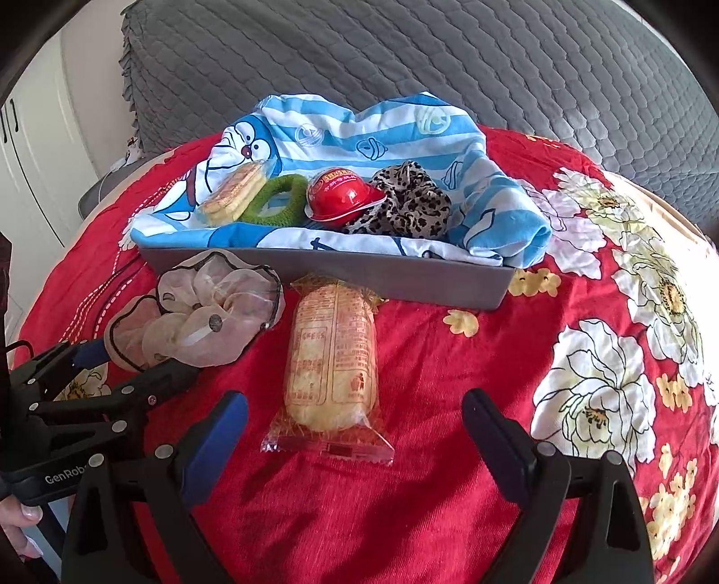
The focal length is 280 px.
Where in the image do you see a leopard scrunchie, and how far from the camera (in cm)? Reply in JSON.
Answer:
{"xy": [414, 202], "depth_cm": 18.1}

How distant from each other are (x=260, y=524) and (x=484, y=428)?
0.11 m

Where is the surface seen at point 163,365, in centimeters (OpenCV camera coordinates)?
(-9.8, 2.6, 11.3)

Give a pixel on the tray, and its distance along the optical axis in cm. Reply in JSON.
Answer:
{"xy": [405, 279], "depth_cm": 15.5}

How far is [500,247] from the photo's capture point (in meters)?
0.12

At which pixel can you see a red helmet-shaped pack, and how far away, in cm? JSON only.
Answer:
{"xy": [342, 198], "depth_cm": 17.8}

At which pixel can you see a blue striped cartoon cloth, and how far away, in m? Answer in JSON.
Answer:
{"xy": [351, 130], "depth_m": 0.264}

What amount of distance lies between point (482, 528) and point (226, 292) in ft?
0.59

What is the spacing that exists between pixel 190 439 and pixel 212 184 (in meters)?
0.28

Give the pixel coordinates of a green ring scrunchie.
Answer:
[279, 202]

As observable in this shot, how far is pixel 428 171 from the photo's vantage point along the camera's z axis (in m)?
0.26

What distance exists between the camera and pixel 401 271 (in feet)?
0.49

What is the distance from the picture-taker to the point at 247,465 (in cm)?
11.7

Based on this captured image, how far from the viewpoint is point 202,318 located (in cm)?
13.0

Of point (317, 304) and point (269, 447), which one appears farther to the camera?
point (317, 304)

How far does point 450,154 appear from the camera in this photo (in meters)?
0.25

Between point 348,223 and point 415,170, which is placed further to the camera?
point 415,170

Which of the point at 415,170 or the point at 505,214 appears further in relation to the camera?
the point at 415,170

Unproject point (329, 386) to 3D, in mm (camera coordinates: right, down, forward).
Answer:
(-12, 31, 115)

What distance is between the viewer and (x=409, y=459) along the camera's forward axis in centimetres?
11.3

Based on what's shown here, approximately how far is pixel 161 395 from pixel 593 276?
28.7 centimetres

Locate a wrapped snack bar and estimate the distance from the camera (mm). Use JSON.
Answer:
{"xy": [333, 360], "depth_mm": 122}

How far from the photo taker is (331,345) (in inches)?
4.97
